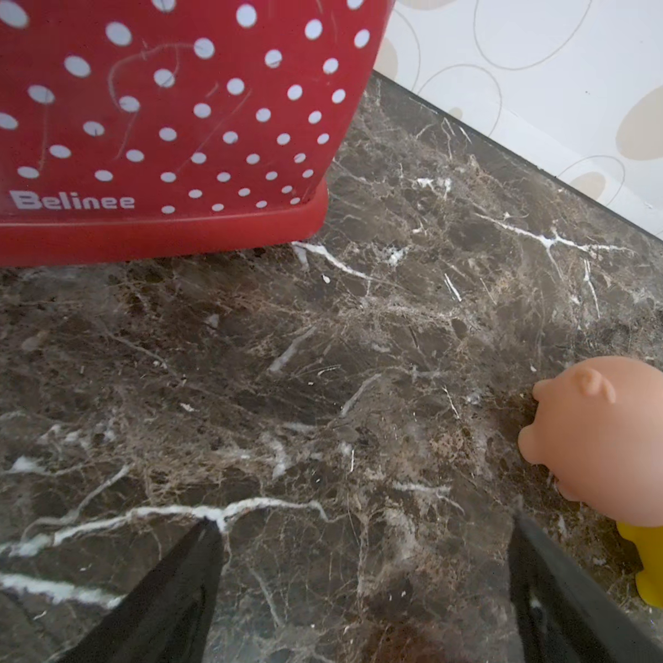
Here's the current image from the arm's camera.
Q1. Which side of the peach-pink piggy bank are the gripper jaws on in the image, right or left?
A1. left

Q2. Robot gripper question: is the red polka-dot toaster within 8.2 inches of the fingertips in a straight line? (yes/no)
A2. yes

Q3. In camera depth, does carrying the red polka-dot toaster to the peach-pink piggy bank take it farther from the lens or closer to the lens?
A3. farther

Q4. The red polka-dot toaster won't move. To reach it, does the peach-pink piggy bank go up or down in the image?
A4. up

